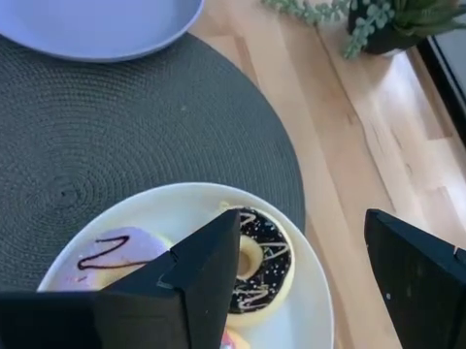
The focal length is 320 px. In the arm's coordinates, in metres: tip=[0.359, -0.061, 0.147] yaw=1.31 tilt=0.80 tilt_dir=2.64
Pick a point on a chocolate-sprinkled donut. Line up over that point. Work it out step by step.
Chocolate-sprinkled donut: at (256, 261)
Where the gripper would land: (254, 268)
Offset right in the image ≈ 0.002 m
Offset up in the image ≈ 0.006 m
Image right, in the arm's axes = (cos(yaw), sin(yaw)) = (cos(1.31), sin(1.31)) = (0.258, 0.966)
Image up, in the arm's axes = (-sin(yaw), cos(yaw)) = (-0.966, 0.258)
Move = offset right × image right + offset up × image up = 0.002 × (0.258, 0.966) + 0.006 × (-0.966, 0.258) = (-0.005, 0.003) m
Target = tip + move = (0.359, -0.061) + (-0.005, 0.003) = (0.354, -0.058) m
Distance to move = √((-0.005)² + 0.003²) = 0.006 m
Lined up before the move (within 0.02 m)? 0.006 < 0.02, so yes
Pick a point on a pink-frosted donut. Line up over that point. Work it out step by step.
Pink-frosted donut: at (116, 254)
Where the gripper would land: (254, 268)
Offset right in the image ≈ -0.087 m
Offset up in the image ≈ 0.005 m
Image right, in the arm's axes = (cos(yaw), sin(yaw)) = (cos(1.31), sin(1.31)) = (0.258, 0.966)
Image up, in the arm's axes = (-sin(yaw), cos(yaw)) = (-0.966, 0.258)
Move = offset right × image right + offset up × image up = -0.087 × (0.258, 0.966) + 0.005 × (-0.966, 0.258) = (-0.027, -0.083) m
Target = tip + move = (0.359, -0.061) + (-0.027, -0.083) = (0.332, -0.144) m
Distance to move = √((-0.027)² + (-0.083)²) = 0.087 m
Lined up before the move (within 0.02 m)? 0.087 ≥ 0.02, so no
